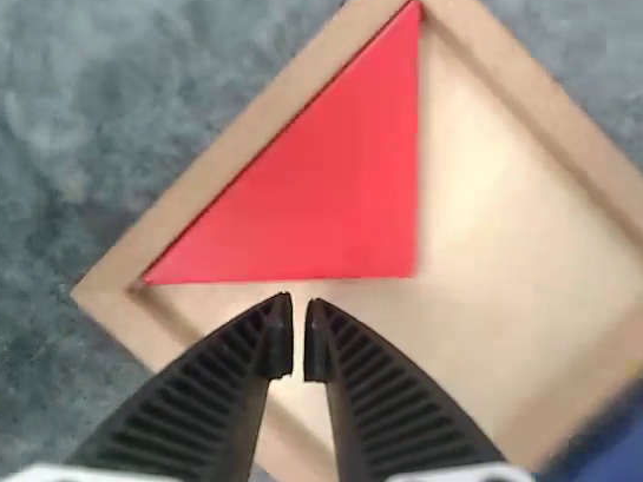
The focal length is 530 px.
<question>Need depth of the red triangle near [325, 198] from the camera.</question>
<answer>13.7 cm</answer>
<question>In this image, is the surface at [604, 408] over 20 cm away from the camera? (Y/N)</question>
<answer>N</answer>
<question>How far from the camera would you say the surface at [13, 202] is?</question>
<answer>14.1 cm</answer>
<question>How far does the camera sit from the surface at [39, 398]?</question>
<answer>14.8 cm</answer>
